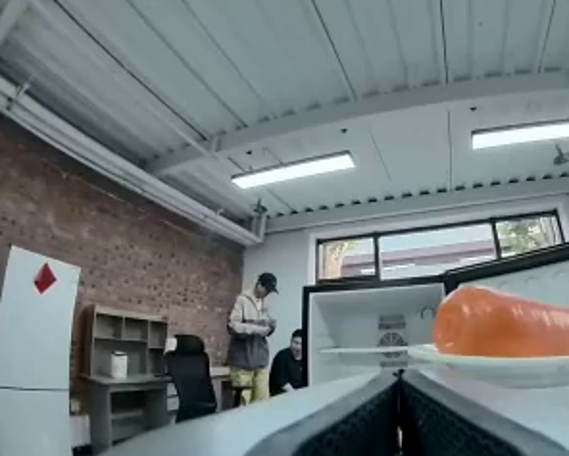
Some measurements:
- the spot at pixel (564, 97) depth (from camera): 4.9 ft
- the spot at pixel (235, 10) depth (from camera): 5.4 ft
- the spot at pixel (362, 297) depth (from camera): 2.5 ft
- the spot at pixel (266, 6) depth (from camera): 5.2 ft
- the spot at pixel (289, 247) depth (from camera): 14.1 ft
